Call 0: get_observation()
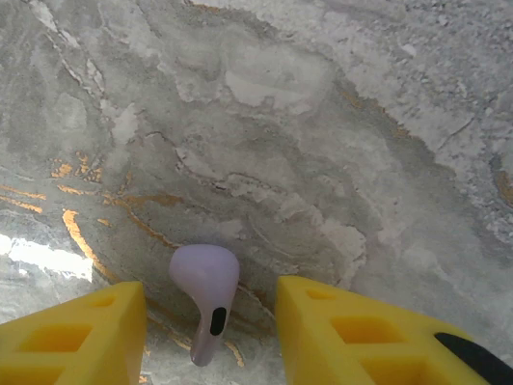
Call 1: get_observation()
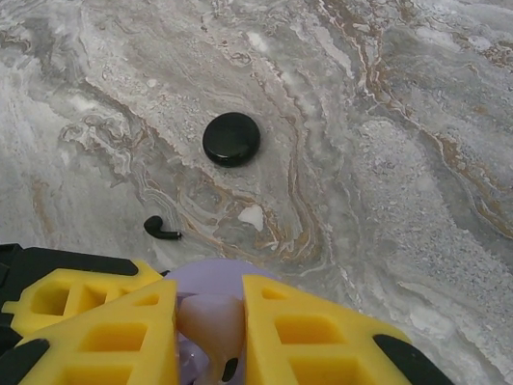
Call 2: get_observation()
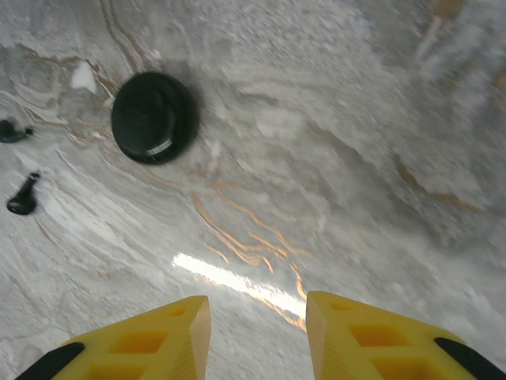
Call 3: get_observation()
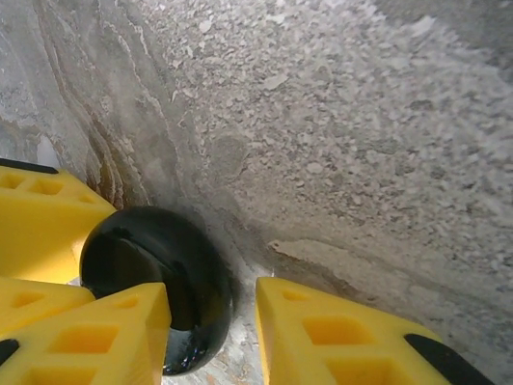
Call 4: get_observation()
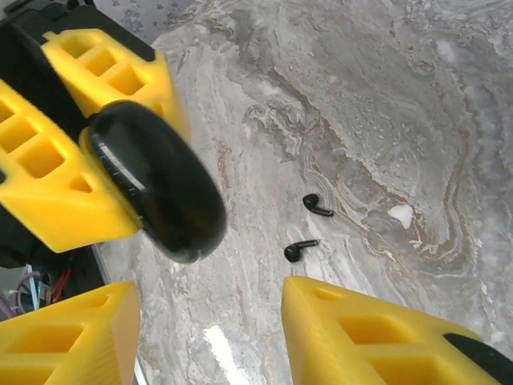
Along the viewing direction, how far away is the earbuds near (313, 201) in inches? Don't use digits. Fourteen inches
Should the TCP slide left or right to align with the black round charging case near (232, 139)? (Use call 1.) Right
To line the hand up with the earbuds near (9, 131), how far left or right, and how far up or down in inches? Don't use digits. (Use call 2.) Seven inches to the left and one inch up
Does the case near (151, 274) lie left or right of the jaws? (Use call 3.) Left
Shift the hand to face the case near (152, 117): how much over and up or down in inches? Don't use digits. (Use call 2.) Two inches to the left and one inch up
